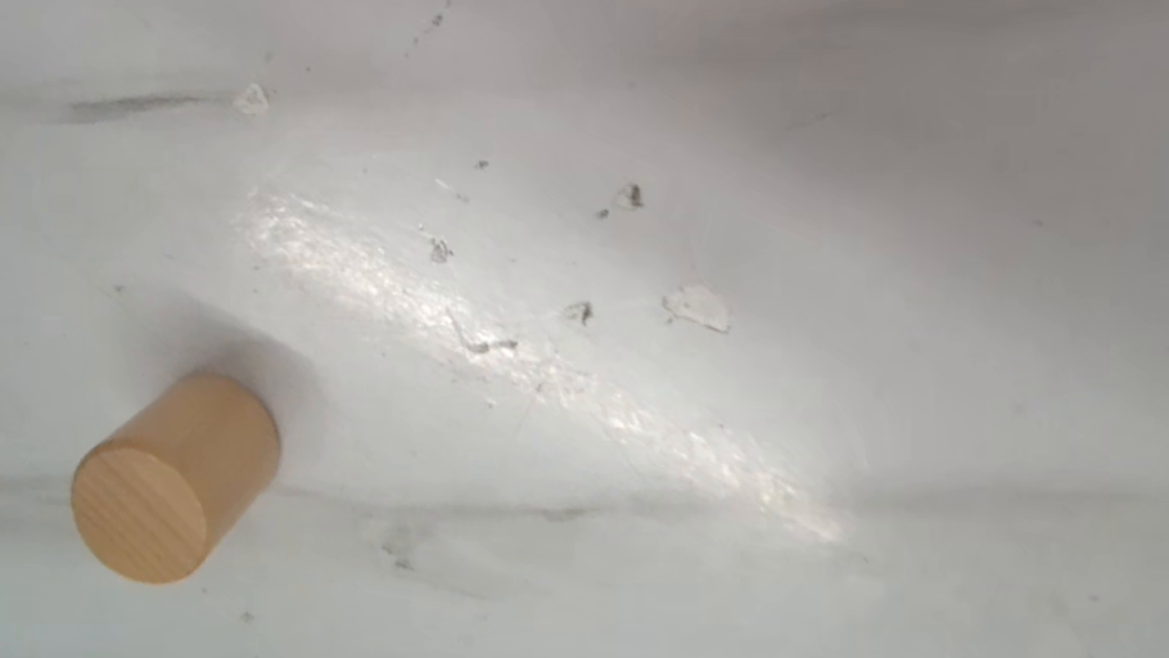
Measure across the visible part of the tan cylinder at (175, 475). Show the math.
Actual size ≈ 2.7 cm
Endpoints: (119, 428), (232, 524)
Size in pixels = √((232 − 119)² + (524 − 428)²) = 148 px
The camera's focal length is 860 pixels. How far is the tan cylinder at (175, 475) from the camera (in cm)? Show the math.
Depth = focal length × actual size ÷ size in pixels = 860 × 2.7 ÷ 148 = 15.7 cm
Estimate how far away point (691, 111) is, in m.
0.157
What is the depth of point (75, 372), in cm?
19.2
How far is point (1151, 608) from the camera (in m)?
0.169
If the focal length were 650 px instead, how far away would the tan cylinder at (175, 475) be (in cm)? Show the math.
Depth = focal length × actual size ÷ size in pixels = 650 × 2.7 ÷ 148 = 11.9 cm
